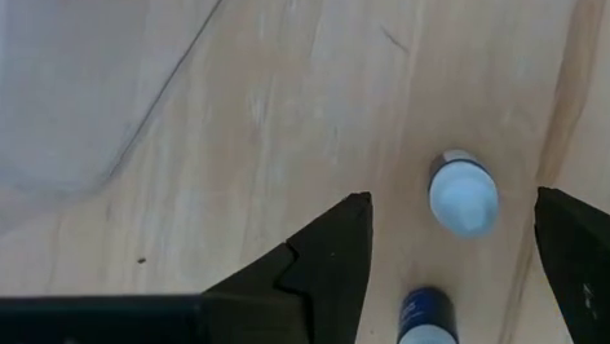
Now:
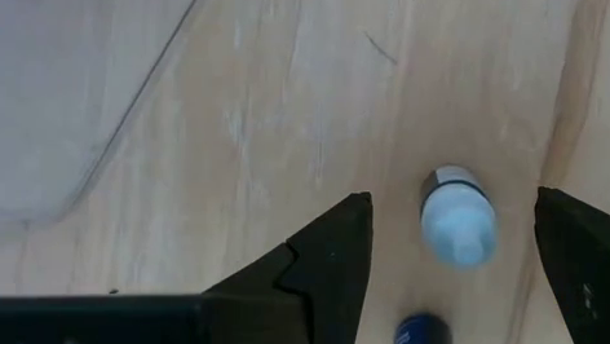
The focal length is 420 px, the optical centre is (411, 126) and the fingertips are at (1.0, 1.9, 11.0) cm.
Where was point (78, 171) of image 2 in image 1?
[113, 147]
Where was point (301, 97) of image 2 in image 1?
[320, 83]
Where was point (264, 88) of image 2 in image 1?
[285, 75]
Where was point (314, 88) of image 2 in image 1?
[332, 75]
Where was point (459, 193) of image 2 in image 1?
[464, 169]
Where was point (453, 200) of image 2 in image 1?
[459, 176]
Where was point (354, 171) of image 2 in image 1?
[367, 153]
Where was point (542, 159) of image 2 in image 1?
[541, 146]
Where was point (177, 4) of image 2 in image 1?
out of view
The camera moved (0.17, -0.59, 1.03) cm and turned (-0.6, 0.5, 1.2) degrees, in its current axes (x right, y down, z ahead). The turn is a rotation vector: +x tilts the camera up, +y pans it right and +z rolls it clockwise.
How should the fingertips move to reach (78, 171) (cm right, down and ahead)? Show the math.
Same point in image 1: (113, 147)
Lens distortion: small
Without the rotation = (113, 147) rotated by (0.6, -0.5, -1.2) degrees = (108, 149)
Shift in x = 108 - 78 = 30 px
Pixels from centre = 108 - 411 = -303 px
Depth = (focal length × move right - pixels from centre × move ahead) / shift = (420 × 0.17 - (-303) × 1.03) / 30 = (71.4 - (-312.09)) / 30 = 383.49 / 30 = 12.8 cm
Right of the camera ≈ -10.3 cm
Down from the camera ≈ 1.4 cm
Offset = (right, down, depth) - fingertips = (-10.3, 1.4, 12.8) - (1.0, 1.9, 11.0) = (-11.3, -0.5, 1.8) cm
Between the fingers? no
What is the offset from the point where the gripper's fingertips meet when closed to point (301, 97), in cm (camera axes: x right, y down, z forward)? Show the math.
Same point in image 1: (320, 83)
Lens distortion: small
Without the rotation = (320, 83) rotated by (0.6, -0.5, -1.2) degrees = (315, 80)
Shift in y = 80 - 97 = -17 px
Pixels from centre = 80 - 126 = -46 px
Depth = (focal length × move down - pixels from centre × move ahead) / shift = (420 × (-0.59) - (-46) × 1.03) / (-17) = (-247.8 - (-47.38)) / (-17) = -200.42 / (-17) = 11.8 cm
Right of the camera = (x - centre x) × depth / focal length = (301 - 411) × 11.8 / 420 = -3.1 cm
Down from the camera = (y - centre y) × depth / focal length = (97 - 126) × 11.8 / 420 = -0.8 cm
Offset = (right, down, depth) - fingertips = (-3.1, -0.8, 11.8) - (1.0, 1.9, 11.0) = (-4.1, -2.7, 0.8) cm
Between the fingers? no
